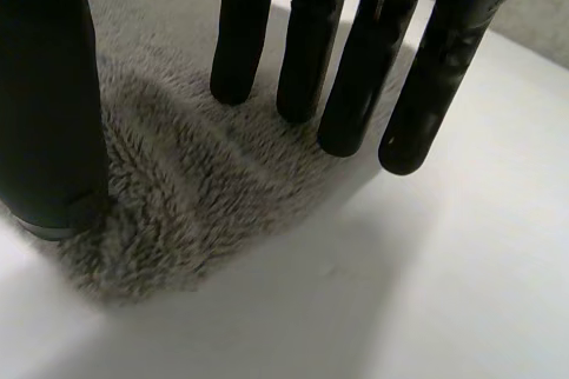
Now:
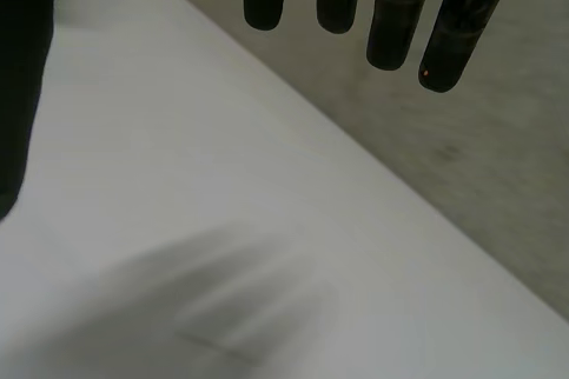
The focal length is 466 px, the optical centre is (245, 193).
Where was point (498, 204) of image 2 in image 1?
out of view
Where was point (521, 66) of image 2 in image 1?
out of view
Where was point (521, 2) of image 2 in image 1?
out of view
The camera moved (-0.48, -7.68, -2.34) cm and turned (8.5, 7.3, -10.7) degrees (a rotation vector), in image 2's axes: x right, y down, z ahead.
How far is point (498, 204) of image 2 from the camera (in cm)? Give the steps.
In image 1: out of view, so can't triangulate
Depth by eye ≈ 61.3 cm
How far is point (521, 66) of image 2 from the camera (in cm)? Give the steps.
In image 1: out of view, so can't triangulate
Depth by eye ≈ 57.7 cm
